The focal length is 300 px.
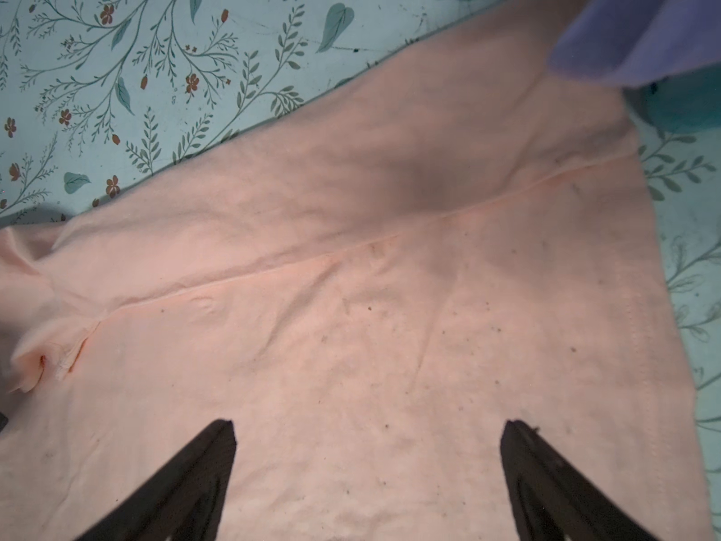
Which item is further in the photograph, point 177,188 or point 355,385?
point 177,188

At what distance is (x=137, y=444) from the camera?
260 mm

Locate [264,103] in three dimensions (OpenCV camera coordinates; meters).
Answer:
(-0.068, -0.110, 0.215)

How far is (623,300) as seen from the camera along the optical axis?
0.155 m

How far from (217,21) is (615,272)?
30.1 centimetres

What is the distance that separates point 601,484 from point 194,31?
38.1 centimetres

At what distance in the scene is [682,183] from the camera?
145mm

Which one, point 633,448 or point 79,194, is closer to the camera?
point 633,448

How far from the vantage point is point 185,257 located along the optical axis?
22.3 centimetres

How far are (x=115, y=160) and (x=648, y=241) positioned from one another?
0.375m

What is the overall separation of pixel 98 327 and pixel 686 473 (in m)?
0.410

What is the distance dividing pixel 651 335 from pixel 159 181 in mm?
318

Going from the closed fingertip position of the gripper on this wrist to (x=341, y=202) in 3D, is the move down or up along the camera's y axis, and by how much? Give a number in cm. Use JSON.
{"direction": "up", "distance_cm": 8.9}

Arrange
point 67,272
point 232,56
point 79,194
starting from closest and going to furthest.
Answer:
point 232,56, point 67,272, point 79,194

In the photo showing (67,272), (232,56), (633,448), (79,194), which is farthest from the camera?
(79,194)

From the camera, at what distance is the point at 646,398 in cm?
15.4

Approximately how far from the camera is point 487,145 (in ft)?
0.563

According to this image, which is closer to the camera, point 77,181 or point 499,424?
point 499,424

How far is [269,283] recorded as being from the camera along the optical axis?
0.712ft

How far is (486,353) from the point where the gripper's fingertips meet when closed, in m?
0.108

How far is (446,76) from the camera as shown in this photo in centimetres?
17.3

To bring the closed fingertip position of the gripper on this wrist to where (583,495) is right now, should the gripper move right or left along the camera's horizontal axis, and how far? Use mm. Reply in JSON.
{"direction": "right", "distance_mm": 47}

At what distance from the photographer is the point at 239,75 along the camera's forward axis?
21.9 centimetres

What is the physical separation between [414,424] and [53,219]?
0.351m

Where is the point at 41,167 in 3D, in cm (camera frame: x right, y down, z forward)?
(-29.2, -8.9, 28.5)

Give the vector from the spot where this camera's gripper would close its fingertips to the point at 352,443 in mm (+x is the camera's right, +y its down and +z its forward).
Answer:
(-7, 58, 107)

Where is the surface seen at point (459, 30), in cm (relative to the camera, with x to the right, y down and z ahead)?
(5.6, -12.6, 16.5)
